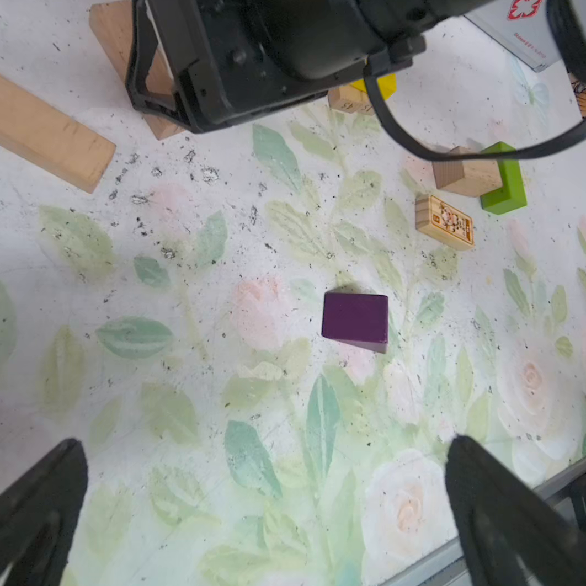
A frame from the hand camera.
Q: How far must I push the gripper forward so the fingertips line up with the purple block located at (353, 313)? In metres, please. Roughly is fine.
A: Approximately 0.14 metres
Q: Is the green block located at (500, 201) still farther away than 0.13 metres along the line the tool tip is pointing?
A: Yes
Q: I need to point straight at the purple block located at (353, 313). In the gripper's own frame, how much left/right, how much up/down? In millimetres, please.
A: 59 millimetres right, then 58 millimetres down
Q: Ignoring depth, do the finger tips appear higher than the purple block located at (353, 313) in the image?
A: No
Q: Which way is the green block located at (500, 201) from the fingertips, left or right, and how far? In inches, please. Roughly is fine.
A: 9 inches right
